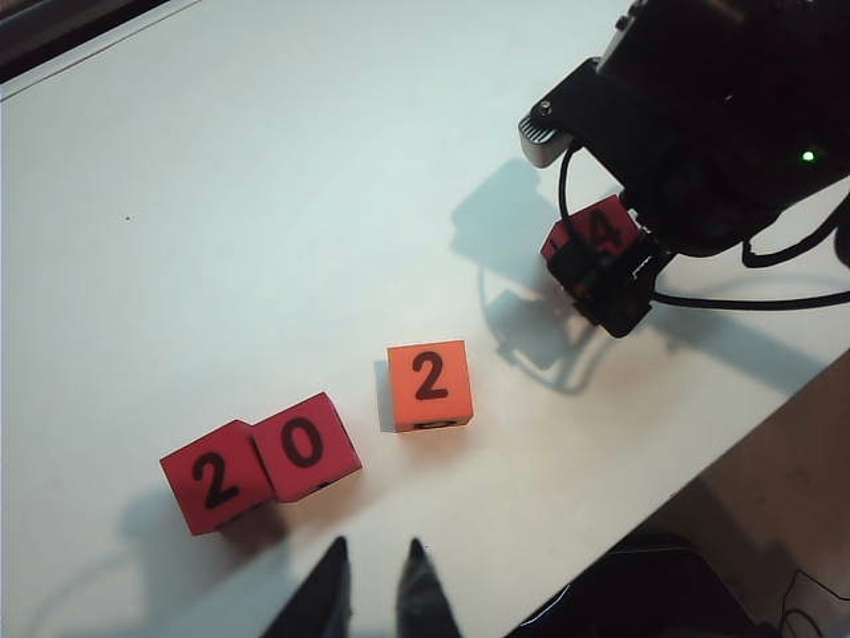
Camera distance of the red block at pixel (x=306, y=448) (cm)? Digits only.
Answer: 37.4
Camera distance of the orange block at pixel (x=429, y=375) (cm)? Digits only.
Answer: 39.2
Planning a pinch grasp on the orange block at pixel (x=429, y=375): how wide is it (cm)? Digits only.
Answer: 4.9
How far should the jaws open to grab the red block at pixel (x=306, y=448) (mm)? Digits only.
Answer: 52
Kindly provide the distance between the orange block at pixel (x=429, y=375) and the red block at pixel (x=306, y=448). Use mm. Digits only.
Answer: 90
